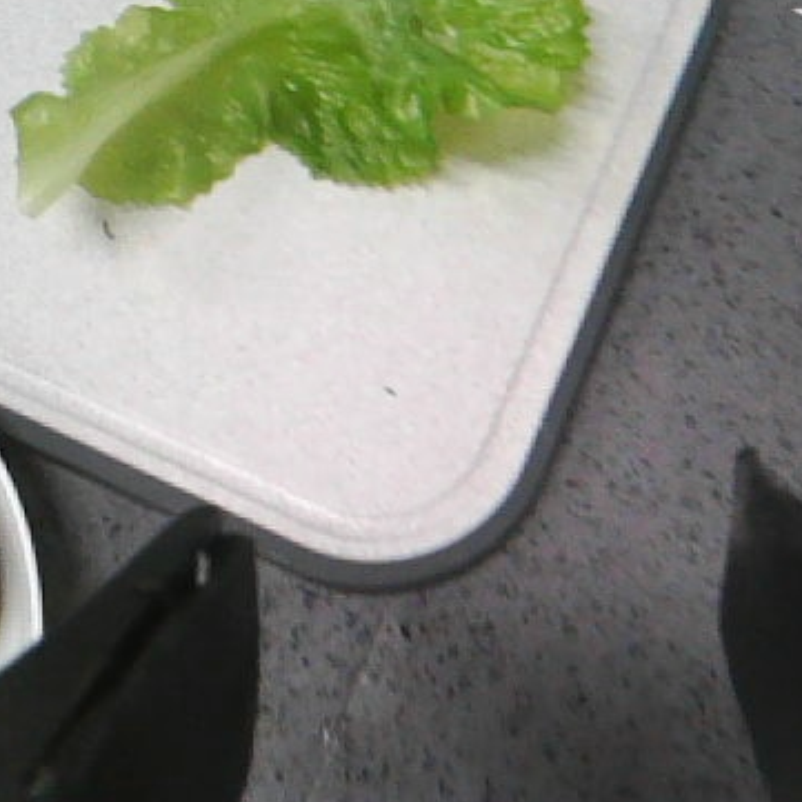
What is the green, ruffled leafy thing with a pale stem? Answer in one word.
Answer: Lettuce
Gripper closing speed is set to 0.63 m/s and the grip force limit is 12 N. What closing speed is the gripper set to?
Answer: The gripper's closing speed is set to 0.63 m/s.
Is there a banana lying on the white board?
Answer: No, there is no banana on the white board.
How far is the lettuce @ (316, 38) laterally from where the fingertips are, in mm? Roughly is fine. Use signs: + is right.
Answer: -45
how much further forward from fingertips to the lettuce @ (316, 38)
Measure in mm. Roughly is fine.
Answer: 202
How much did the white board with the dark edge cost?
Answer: I can't tell from the photo what the board cost.
